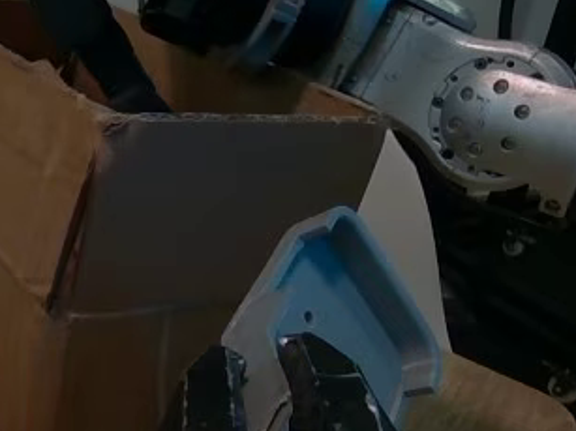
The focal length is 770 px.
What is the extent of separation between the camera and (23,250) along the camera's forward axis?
200 millimetres

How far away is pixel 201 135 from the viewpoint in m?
0.193

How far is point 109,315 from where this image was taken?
20.1 centimetres

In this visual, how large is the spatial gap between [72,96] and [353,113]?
4.07 inches

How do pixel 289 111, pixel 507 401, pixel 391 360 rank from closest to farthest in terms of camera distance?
1. pixel 391 360
2. pixel 289 111
3. pixel 507 401

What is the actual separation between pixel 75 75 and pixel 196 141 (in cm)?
15.2

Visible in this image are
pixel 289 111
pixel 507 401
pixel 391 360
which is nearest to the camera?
pixel 391 360

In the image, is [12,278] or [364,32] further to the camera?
[364,32]

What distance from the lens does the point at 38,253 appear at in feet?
0.638

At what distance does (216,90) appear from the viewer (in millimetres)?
321

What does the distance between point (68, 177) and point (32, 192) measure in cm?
1.8

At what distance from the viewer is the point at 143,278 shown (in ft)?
0.668

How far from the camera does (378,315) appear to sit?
164 millimetres

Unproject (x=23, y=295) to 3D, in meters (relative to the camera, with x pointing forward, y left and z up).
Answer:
(0.200, 0.072, -0.022)

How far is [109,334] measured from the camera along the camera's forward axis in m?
0.204

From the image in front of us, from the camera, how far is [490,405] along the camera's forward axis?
45.6cm

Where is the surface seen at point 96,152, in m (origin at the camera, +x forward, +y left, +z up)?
(0.175, 0.044, 0.015)

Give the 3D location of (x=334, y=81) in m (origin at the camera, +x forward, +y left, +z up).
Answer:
(0.329, -0.019, 0.056)

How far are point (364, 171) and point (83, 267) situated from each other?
0.098 m

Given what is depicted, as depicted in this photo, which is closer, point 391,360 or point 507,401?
point 391,360

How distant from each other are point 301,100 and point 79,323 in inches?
4.93

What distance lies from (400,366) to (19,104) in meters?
0.117
